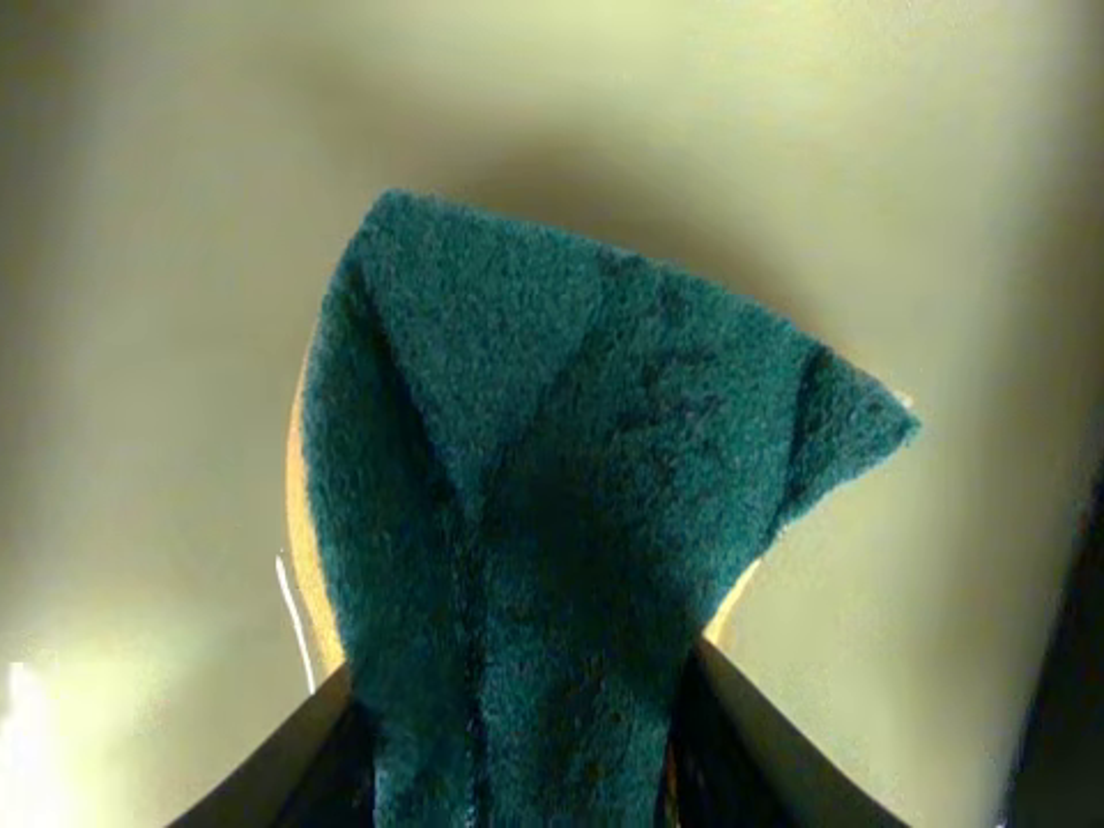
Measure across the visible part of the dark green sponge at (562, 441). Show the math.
Actual span ≈ 6.4 cm
Edges: (375, 727), (676, 270)
Apparent span = sqrt((676 - 375)^2 + (727 - 270)^2) = 547 px
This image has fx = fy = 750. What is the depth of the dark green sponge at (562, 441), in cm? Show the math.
Distance from the camera = focal length * actual span / apparent span = 750 * 6.4 / 547 = 8.8 cm
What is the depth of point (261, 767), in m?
0.061
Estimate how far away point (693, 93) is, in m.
0.103
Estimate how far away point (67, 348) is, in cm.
10.3
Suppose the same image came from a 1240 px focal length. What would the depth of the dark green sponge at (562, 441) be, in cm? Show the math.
Distance from the camera = focal length * actual span / apparent span = 1240 * 6.4 / 547 = 14.5 cm
